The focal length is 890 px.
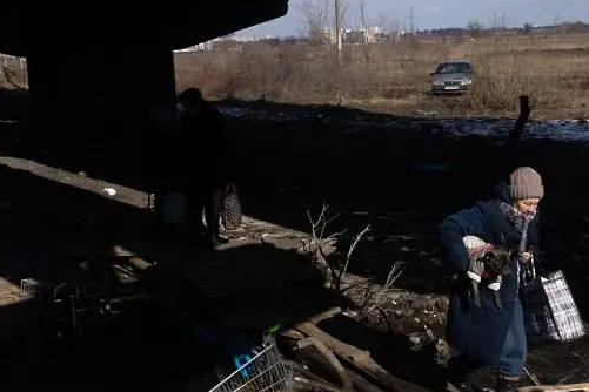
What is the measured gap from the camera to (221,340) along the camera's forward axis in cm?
678

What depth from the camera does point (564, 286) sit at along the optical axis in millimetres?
5160

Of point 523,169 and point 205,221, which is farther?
point 205,221

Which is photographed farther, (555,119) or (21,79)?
(21,79)

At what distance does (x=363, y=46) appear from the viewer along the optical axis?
58931 millimetres

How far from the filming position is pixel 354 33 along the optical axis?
254ft

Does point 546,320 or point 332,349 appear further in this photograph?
point 332,349

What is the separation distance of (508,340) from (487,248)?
0.62 meters

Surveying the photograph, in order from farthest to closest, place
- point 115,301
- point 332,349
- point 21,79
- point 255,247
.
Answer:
point 21,79
point 255,247
point 115,301
point 332,349

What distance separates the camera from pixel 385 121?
2518cm

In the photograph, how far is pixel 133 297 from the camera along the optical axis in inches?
297

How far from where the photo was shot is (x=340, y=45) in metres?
52.4

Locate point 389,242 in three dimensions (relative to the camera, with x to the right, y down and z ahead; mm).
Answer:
(1120, 545, 10421)

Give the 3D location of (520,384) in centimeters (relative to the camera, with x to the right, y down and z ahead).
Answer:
(151, 126, 595)

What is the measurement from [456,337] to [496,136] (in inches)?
622

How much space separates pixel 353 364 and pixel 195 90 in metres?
4.08

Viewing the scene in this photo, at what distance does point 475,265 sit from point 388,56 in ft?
205

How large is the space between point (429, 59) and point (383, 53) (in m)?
6.40

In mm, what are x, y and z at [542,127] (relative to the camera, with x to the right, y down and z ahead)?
(6200, -1720, 22140)

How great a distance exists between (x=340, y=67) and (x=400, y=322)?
118 feet

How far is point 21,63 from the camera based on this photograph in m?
59.1

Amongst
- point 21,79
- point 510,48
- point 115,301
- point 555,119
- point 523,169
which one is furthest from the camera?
point 510,48

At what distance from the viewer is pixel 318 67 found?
4195 cm
